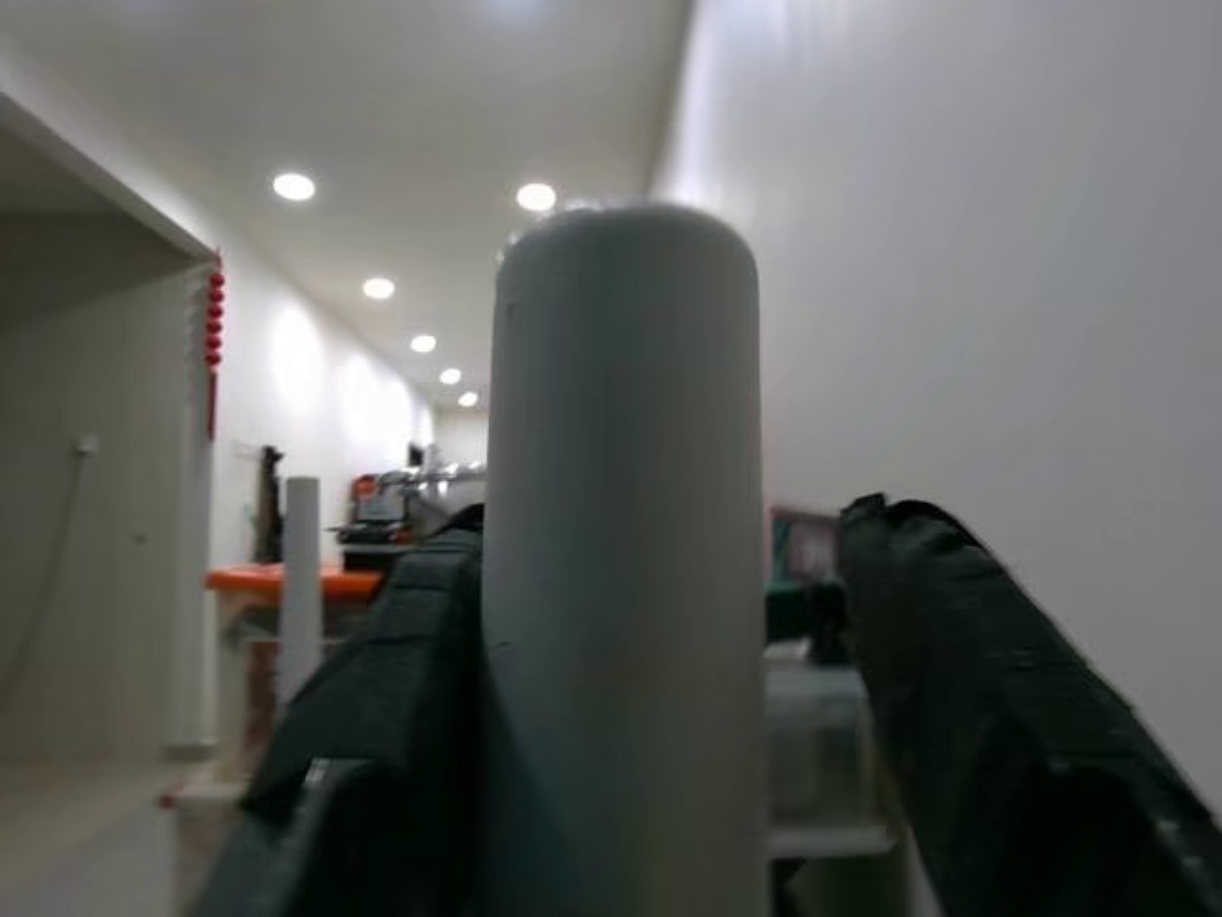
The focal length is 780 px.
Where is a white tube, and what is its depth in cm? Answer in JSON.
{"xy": [621, 549], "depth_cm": 7.5}
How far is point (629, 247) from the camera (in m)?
0.074
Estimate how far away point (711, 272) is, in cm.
8.0
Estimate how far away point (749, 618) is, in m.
0.082
